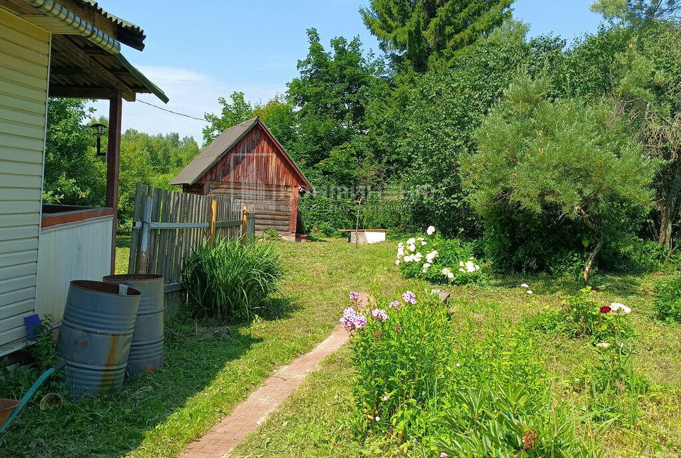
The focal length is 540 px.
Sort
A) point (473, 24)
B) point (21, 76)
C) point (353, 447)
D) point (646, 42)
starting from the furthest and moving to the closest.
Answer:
point (473, 24), point (646, 42), point (21, 76), point (353, 447)

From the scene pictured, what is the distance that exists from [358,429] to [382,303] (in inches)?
52.2

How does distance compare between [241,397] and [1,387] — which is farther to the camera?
[241,397]

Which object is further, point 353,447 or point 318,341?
point 318,341

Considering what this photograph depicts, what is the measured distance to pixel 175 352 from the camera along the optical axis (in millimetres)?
6137

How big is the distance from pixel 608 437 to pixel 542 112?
756cm

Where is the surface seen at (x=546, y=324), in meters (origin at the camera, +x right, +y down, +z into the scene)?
(2.65, 1.23, 6.99)

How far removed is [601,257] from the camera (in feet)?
43.8

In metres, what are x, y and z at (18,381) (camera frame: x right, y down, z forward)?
(-2.56, 1.21, 4.31)

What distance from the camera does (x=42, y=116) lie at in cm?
503

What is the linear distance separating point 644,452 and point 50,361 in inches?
181

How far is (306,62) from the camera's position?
32.8 meters

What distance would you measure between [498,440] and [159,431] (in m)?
2.66

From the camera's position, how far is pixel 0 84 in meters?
4.48

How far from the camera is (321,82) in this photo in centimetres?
3238

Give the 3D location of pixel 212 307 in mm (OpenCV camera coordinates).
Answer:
(-1819, 1120, 7715)

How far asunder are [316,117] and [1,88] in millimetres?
28419

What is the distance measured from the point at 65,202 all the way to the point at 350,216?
12512 millimetres

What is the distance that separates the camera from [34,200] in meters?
4.95

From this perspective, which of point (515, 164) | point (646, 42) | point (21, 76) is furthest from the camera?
point (646, 42)

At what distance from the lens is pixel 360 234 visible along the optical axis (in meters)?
22.2

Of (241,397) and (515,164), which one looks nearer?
(241,397)

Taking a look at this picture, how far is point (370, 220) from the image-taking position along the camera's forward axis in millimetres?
24656
